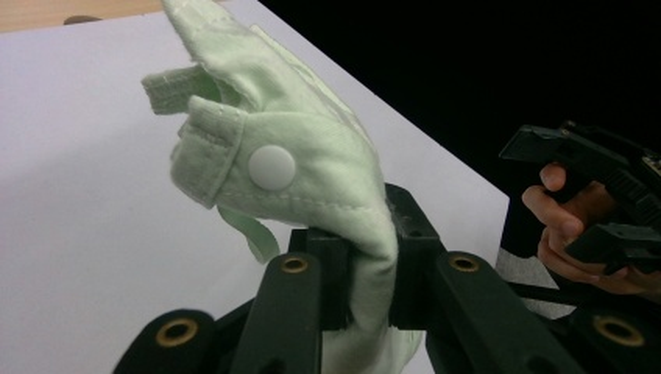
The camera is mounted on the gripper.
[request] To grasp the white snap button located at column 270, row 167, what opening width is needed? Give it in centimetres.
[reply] I'd put it at 1.1 cm.
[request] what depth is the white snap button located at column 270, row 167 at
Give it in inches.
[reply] Close to 3.1 in.
